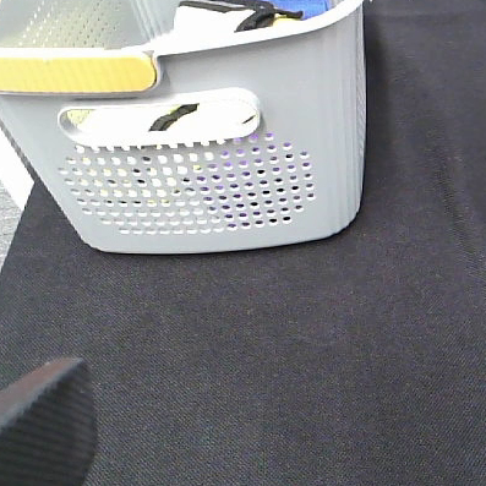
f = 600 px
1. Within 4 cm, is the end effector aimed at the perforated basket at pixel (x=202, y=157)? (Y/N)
N
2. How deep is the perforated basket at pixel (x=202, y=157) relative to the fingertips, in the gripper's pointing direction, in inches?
9.8
